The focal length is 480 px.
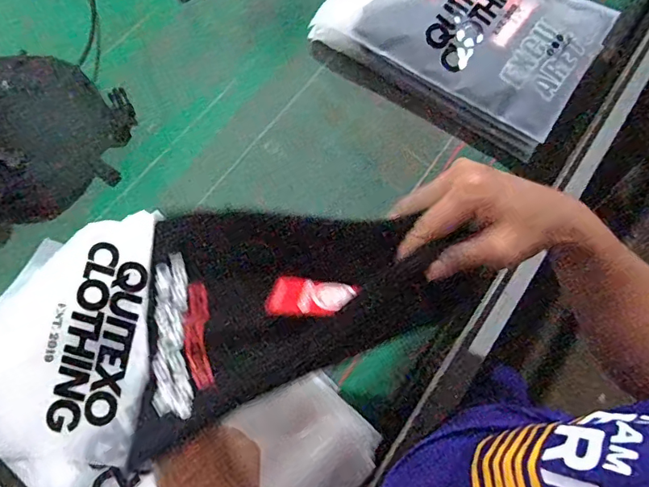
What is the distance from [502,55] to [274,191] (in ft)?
1.138

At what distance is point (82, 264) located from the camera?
1.779 ft

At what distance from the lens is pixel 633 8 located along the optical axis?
790mm

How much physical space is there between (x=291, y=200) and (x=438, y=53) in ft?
0.901

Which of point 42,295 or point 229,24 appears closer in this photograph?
point 42,295

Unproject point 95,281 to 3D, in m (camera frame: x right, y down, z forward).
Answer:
(-0.247, 0.040, 0.541)

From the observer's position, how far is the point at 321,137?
691 mm

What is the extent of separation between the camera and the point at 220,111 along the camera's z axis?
0.685 meters

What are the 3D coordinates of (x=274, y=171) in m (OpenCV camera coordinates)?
(-0.069, -0.102, 0.679)

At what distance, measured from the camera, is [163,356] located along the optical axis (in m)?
0.375

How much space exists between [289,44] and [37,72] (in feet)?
1.096

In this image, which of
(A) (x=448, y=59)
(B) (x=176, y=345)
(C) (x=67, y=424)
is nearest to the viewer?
(B) (x=176, y=345)

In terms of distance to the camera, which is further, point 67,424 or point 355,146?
point 355,146

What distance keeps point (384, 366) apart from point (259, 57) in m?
0.469

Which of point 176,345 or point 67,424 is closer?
point 176,345

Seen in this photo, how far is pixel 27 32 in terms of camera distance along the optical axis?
2.424ft

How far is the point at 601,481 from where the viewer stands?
0.263 meters

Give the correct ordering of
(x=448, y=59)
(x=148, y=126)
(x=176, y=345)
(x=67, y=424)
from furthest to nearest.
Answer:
1. (x=148, y=126)
2. (x=448, y=59)
3. (x=67, y=424)
4. (x=176, y=345)

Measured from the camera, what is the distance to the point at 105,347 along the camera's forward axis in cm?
53.8

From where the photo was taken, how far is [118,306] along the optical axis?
1.777 ft

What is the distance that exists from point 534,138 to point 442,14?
0.667 ft

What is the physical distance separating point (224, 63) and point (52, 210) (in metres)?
0.305

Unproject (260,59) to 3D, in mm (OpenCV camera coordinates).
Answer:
(-92, -270, 700)
